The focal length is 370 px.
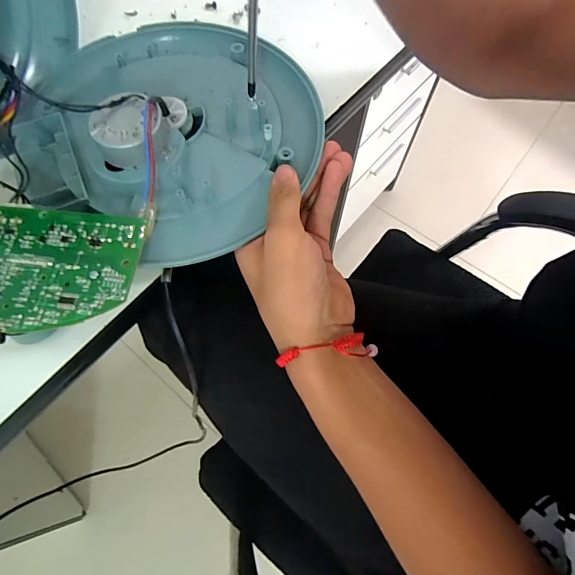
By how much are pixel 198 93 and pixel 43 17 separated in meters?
0.165

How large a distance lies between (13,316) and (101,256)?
5.9cm

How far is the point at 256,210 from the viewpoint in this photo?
0.847ft

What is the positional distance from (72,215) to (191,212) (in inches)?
3.02

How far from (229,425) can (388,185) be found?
95.1 cm

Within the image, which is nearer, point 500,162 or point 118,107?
point 118,107

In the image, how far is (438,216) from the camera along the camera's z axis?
46.04 inches

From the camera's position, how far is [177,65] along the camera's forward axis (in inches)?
12.22

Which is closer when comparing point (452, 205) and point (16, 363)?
point (16, 363)

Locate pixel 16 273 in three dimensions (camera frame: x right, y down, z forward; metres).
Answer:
(-0.169, -0.009, 0.223)

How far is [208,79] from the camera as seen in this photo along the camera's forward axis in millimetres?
303

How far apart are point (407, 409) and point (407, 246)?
40.8 centimetres

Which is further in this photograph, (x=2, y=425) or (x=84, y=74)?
(x=84, y=74)

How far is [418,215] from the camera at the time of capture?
1.169 meters

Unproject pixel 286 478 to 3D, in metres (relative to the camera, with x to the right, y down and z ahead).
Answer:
(-0.001, 0.170, 0.345)

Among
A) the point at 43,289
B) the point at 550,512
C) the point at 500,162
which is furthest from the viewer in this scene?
the point at 500,162

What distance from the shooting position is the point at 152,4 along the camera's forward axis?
1.226 ft

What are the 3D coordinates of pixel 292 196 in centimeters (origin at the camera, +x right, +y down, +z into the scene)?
(0.3, -6.2, 24.5)

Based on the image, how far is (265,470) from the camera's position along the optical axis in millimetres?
346

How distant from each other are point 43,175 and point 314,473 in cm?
34.4

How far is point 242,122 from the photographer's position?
286 mm

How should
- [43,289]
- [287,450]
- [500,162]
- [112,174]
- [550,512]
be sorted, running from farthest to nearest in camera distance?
[500,162] > [287,450] > [550,512] > [112,174] > [43,289]

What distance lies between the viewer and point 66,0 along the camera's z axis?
0.304 meters
